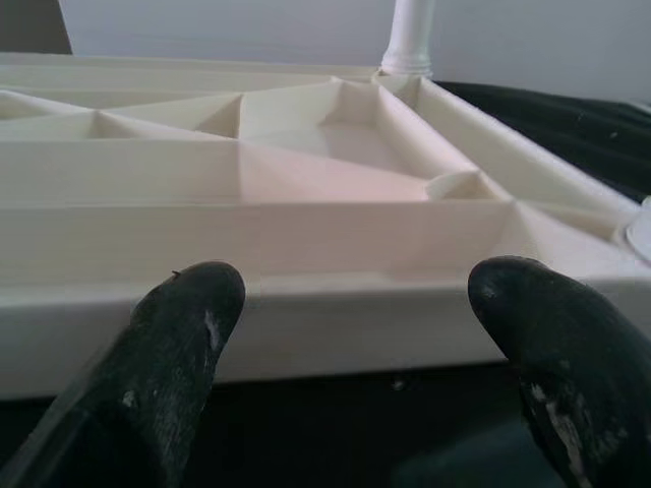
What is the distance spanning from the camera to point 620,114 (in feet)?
1.486

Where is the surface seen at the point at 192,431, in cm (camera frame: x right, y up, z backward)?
(-2.4, -3.4, -7.2)

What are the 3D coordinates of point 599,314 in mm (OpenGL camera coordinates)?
(48, -13, -72)

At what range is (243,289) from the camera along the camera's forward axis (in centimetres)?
10.5

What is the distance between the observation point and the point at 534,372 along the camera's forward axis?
0.072 m

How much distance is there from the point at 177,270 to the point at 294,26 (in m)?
0.407

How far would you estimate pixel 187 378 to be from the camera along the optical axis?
67 millimetres

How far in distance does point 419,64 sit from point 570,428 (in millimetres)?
322

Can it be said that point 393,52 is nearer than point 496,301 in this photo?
No

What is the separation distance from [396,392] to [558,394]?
0.071 m

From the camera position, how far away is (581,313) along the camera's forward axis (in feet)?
0.240

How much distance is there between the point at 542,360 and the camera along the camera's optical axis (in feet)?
0.230

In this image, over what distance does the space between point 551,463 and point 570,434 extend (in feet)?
0.040

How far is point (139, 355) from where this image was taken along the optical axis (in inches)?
2.50

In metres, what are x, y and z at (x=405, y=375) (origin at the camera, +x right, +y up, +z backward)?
(0.026, -0.044, -0.134)

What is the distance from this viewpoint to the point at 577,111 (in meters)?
0.458

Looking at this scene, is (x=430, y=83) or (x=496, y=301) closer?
(x=496, y=301)

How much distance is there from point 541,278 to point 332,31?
1.399 ft

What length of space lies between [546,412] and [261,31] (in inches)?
18.90

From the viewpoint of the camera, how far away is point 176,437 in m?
0.064
